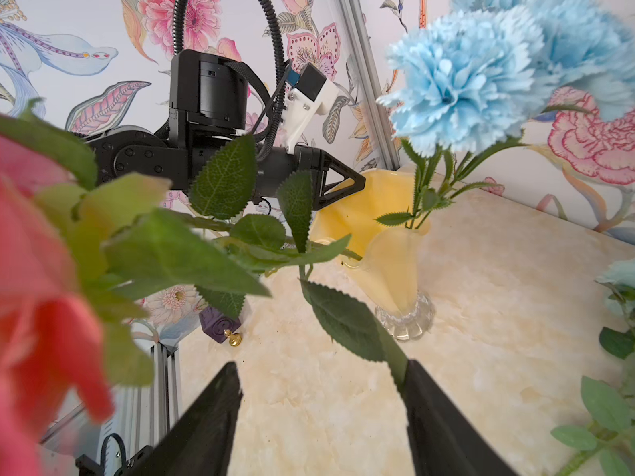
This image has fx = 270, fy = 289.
The camera sees the spot at (395,357) at a depth of 100 mm.
The 3D distance between the spot at (208,330) and the spot at (483,97) comes to 569 mm.
The estimated depth of the spot at (389,37) from the camera is 507 mm.
